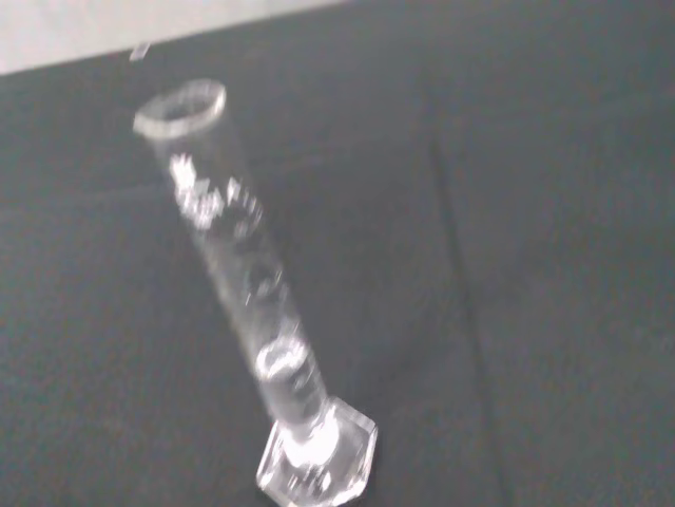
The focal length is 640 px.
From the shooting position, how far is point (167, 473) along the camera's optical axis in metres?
0.346

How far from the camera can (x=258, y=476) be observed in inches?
13.01

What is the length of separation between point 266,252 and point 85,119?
541mm

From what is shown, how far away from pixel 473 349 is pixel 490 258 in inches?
2.96

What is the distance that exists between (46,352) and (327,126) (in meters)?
0.300

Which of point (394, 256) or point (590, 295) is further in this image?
point (394, 256)

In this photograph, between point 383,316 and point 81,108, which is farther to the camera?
point 81,108

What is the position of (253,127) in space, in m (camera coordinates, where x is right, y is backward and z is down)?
(-0.082, -0.612, -0.121)

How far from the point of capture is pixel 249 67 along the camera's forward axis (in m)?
0.718

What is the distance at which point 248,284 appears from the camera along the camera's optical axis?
246 millimetres

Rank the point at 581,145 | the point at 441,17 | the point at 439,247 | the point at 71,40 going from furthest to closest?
the point at 71,40 → the point at 441,17 → the point at 581,145 → the point at 439,247

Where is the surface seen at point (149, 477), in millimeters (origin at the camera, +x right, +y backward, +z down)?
(-102, -346, 119)

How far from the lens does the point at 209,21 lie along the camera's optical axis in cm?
84.1

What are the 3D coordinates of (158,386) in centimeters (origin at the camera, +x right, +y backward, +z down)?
(-11.0, -39.3, 8.0)

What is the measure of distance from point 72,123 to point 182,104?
1.798 ft

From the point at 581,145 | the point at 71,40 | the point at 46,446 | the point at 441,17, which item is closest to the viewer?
the point at 46,446

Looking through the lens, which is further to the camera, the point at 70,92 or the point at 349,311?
the point at 70,92

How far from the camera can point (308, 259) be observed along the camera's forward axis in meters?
0.453

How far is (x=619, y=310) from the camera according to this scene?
14.39 inches

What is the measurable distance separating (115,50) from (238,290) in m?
0.755

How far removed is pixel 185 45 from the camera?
31.74 inches

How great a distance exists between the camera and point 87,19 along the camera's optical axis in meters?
0.872

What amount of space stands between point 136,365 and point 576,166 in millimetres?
333
